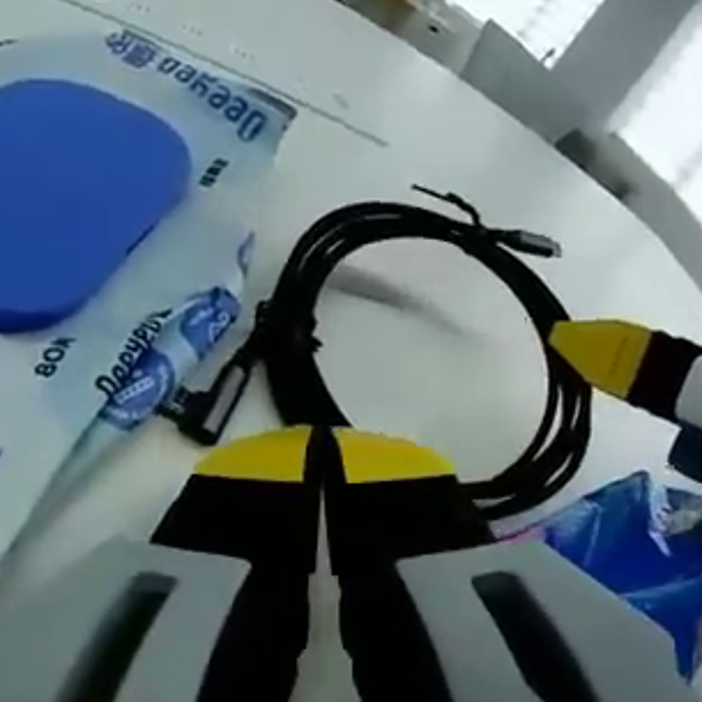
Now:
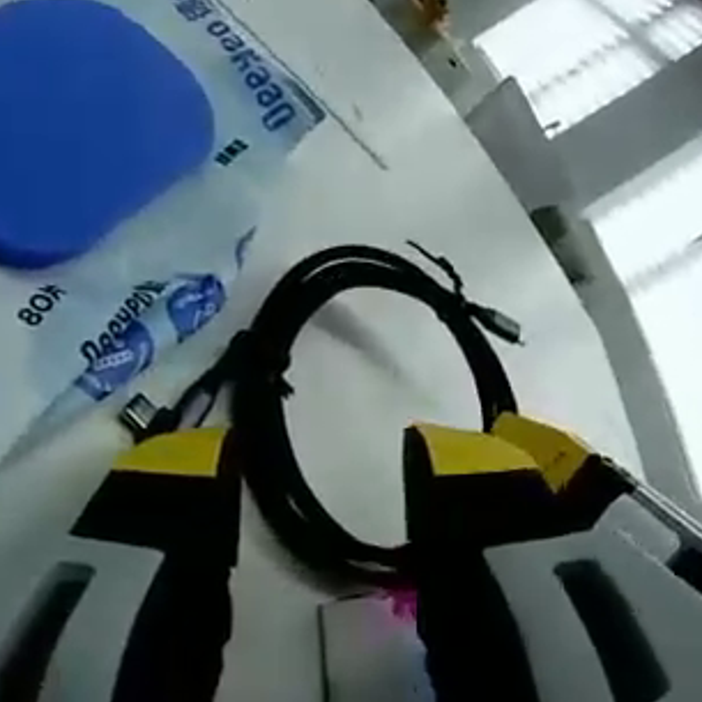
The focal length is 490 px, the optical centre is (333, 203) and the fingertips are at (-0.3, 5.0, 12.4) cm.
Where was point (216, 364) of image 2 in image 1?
[246, 342]
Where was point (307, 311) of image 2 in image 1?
[321, 277]
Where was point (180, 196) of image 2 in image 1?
[171, 226]
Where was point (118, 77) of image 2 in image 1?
[81, 136]
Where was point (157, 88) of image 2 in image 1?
[122, 137]
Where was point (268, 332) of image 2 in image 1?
[287, 309]
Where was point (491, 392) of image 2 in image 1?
[539, 307]
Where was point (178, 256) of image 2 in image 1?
[180, 280]
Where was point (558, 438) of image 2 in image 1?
[617, 327]
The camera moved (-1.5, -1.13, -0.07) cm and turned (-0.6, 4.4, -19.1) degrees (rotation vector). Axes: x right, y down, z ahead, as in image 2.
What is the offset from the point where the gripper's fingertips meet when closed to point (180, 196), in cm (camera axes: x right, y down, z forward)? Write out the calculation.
Same point in image 1: (171, 226)
Lens distortion: small
Corrected for the turn = (171, 226) rotated by (0.6, -4.4, 19.1) degrees = (131, 159)
Shift in x = 131 - 180 = -49 px
Pixels from centre = 131 - 333 = -202 px
Depth = (focal length * move right - pixels from centre * move ahead) / shift = (490 * (-1.5) - (-202) * (-0.07)) / (-49) = (-735 - 14.14) / (-49) = -749.14 / (-49) = 15.3 cm
Right of the camera = (x - centre x) * depth / focal length = (180 - 333) * 15.3 / 490 = -4.8 cm
Down from the camera = (y - centre y) * depth / focal length = (196 - 203) * 15.3 / 490 = -0.2 cm
From the fingertips = (right, down, depth) - fingertips = (-4.8, -0.2, 15.3) - (-0.3, 5.0, 12.4) = (-4.5, -5.2, 2.9) cm
Between the fingers? no
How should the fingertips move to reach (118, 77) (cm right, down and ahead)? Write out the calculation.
Same point in image 1: (81, 136)
Lens distortion: too large to triangulate
Depth by eye: about 13.6 cm
Right of the camera: about -6.6 cm
Down from the camera: about -3.9 cm
From the fingertips = (right, down, depth) - fingertips = (-6.6, -3.9, 13.6) - (-0.3, 5.0, 12.4) = (-6.3, -8.9, 1.2) cm
Between the fingers? no
